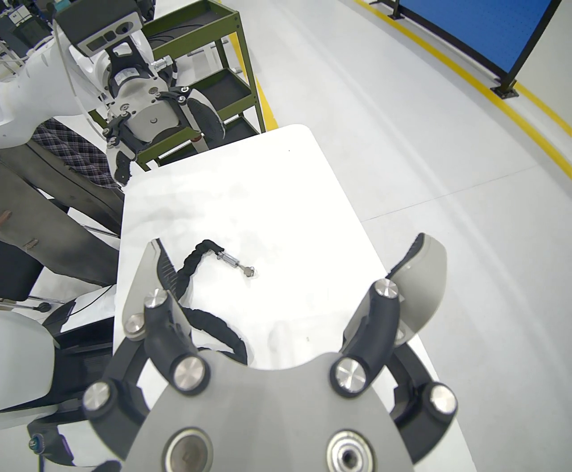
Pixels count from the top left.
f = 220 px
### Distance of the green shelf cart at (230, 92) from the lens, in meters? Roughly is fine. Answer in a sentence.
The green shelf cart at (230, 92) has a depth from the camera of 1.12m.

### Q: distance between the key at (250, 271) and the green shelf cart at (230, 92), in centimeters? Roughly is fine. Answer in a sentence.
The distance of the key at (250, 271) from the green shelf cart at (230, 92) is about 107cm.

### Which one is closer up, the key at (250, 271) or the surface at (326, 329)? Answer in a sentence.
Weighing the key at (250, 271) against the surface at (326, 329) for camera distance, the nearer is the surface at (326, 329).

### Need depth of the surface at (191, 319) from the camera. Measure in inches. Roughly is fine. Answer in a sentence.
From the viewpoint of this photo, the surface at (191, 319) is 17in away.

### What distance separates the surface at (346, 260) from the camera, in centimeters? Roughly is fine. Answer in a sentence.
The estimated depth of the surface at (346, 260) from the camera is 44cm.

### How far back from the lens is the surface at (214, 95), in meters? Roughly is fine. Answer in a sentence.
The distance from the camera to the surface at (214, 95) is 1.14m.

